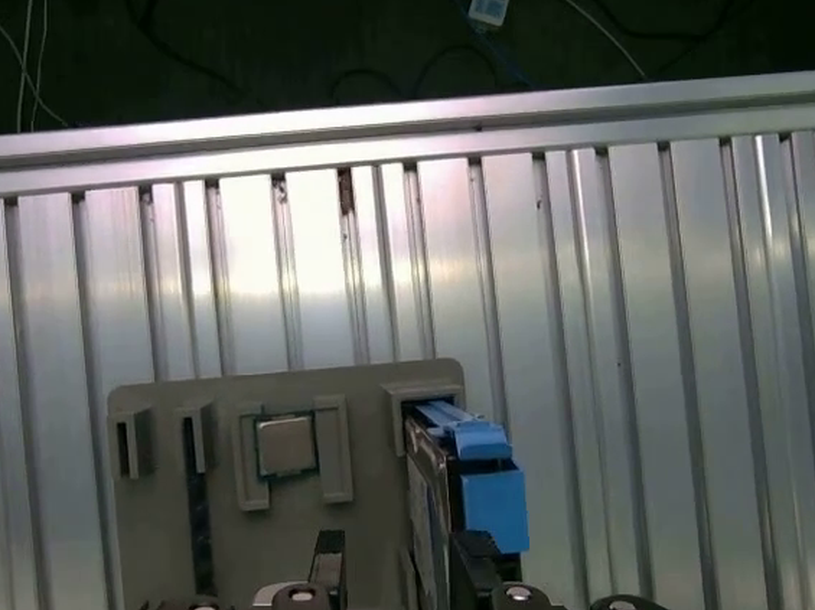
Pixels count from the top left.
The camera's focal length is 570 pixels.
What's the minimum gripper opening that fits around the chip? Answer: Around 32 mm
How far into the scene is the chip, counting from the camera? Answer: Around 323 mm
